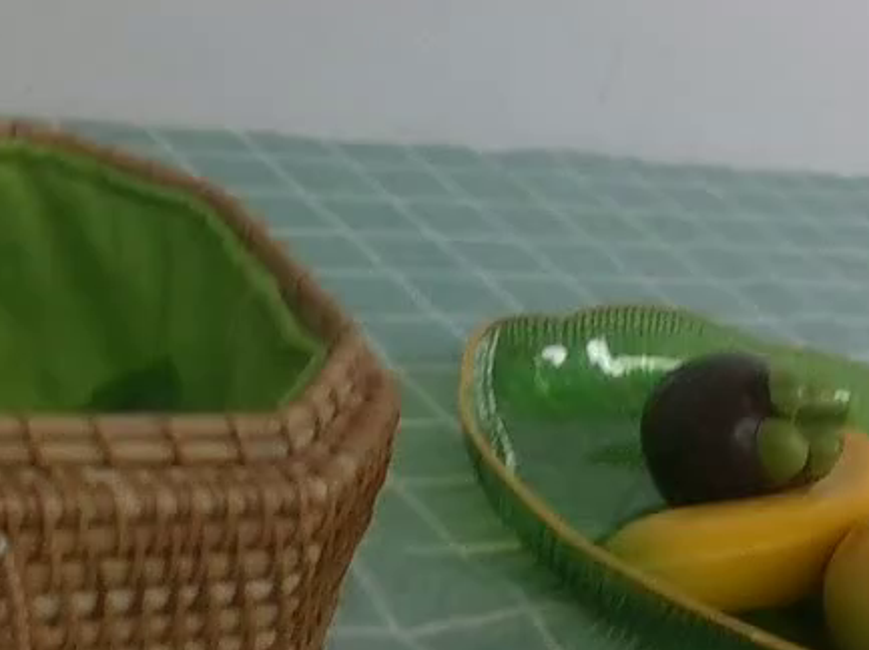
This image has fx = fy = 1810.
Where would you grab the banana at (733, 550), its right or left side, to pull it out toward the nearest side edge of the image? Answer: right
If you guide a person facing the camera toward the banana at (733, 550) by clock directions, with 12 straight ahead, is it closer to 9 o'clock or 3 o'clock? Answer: 9 o'clock
